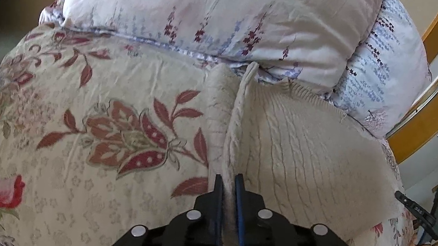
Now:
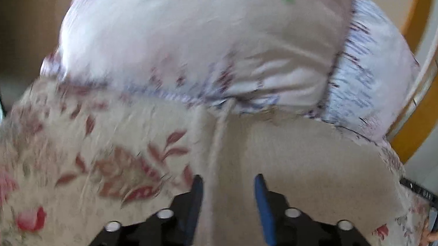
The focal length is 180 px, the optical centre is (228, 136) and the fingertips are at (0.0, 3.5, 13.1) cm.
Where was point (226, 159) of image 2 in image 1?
[246, 129]
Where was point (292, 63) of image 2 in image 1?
[320, 39]
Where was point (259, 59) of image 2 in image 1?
[290, 28]
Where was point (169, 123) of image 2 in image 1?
[180, 81]
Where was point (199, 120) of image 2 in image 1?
[219, 80]
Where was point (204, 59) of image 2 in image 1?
[232, 14]
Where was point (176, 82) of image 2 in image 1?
[195, 35]
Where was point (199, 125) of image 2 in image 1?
[218, 86]
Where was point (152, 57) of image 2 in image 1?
[170, 5]
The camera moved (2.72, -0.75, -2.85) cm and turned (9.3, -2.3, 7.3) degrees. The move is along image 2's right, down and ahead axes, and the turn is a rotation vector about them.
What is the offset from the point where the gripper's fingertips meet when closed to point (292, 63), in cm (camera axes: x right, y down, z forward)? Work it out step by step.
In image 1: (320, 39)
Lens distortion: too large to triangulate
Estimated depth ≈ 26.5 cm
Right of the camera ≈ 10.4 cm
Down from the camera ≈ -12.1 cm
From the fingertips = (right, down, depth) − fingertips = (10.4, -12.1, 26.5) − (0.0, 3.5, 13.1) = (10.4, -15.6, 13.4) cm
Would the fingertips close on that exact spot? no
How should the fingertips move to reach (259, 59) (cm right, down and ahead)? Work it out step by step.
In image 1: (290, 28)
Lens distortion: too large to triangulate
Estimated depth ≈ 24.2 cm
Right of the camera ≈ 4.5 cm
Down from the camera ≈ -11.2 cm
From the fingertips = (right, down, depth) − fingertips = (4.5, -11.2, 24.2) − (0.0, 3.5, 13.1) = (4.5, -14.7, 11.1) cm
Would the fingertips close on that exact spot? no
